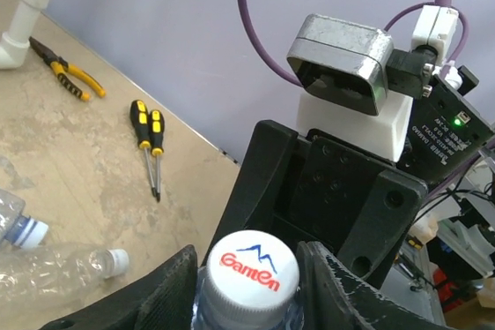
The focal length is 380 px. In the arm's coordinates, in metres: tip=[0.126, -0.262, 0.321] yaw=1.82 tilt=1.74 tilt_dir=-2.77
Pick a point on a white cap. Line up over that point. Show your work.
White cap: at (251, 280)
Going straight down, the gripper lands: below the image
Offset right in the image ≈ -0.006 m
Offset up in the image ≈ -0.025 m (measured in the arm's xy plane; from this camera angle, the point appears above the landing spot)
Image right, in the arm's axes = (cos(yaw), sin(yaw)) = (cos(1.82), sin(1.82)) = (-0.247, 0.969)
Image up, in the arm's axes = (-sin(yaw), cos(yaw)) = (-0.969, -0.247)
Move = offset right · image right + offset up · image up = -0.006 · (-0.247, 0.969) + (-0.025) · (-0.969, -0.247) = (0.026, 0.000) m
New position = tip + move = (0.126, -0.262) + (0.026, 0.000) = (0.152, -0.262) m
Length of the move = √(0.026² + 0.000²) = 0.026 m
Lined up before moving (within 0.02 m)? 0.026 ≥ 0.02, so no
